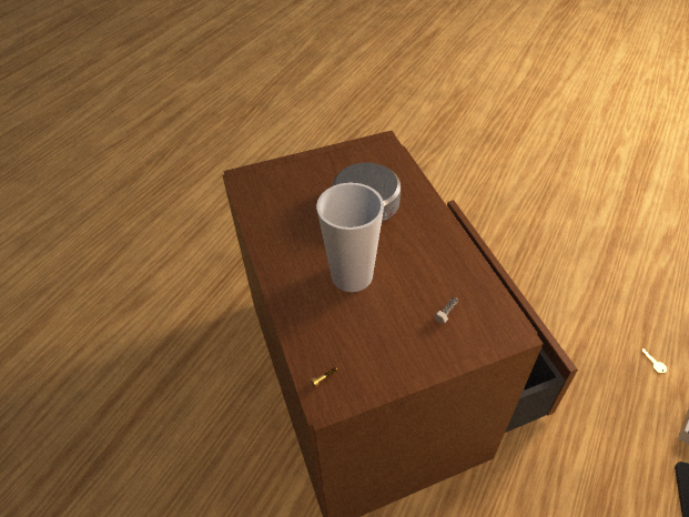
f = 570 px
Operator: Give me the difference in range between the point at (x=140, y=407) and the point at (x=407, y=219), the first being farther. (Unit: millimetres) Roughly is fine. Answer in a sentence.
Robot: The point at (x=140, y=407) is 181 millimetres farther back.
Operator: Give me the difference in range between the point at (x=529, y=311) and the point at (x=315, y=241), the first being farther. (Unit: millimetres) Roughly is fine. Answer in a sentence.
Robot: The point at (x=529, y=311) is 119 millimetres farther back.
Operator: Give me the difference in range between the point at (x=658, y=368) and the cup at pixel (x=351, y=243), the first being farther. (Unit: millimetres) Roughly is fine. Answer in a sentence.
Robot: The point at (x=658, y=368) is 332 millimetres farther back.
Operator: What's the z-distance of the point at (x=93, y=151) from the camera? (Unit: millimetres) Roughly is fine. Tell me briefly.
Robot: Looks like 1287 millimetres.
Operator: Along the viewing direction, how far away is the point at (x=551, y=373)? (Unit: millimetres) Roughly is fine. Answer in a sentence.
Robot: It's roughly 767 millimetres from the lens.
Operator: Give the 3D distance separating the cup at pixel (x=351, y=243) and the point at (x=551, y=373). (Unit: millimetres) Roughly is fine. Tell me briefly.
Robot: Around 388 millimetres, point to point.
Operator: Please estimate how far the point at (x=407, y=219) lies from the point at (x=140, y=407). (Unit: millimetres) Roughly is fine. Tell me briefly.
Robot: approx 507 millimetres
Operator: Find the real distance, not the image one, between the point at (x=529, y=311) and the point at (x=658, y=368). (Unit: millimetres) Roughly is fine. Tell me briefly.
Robot: Close to 273 millimetres.
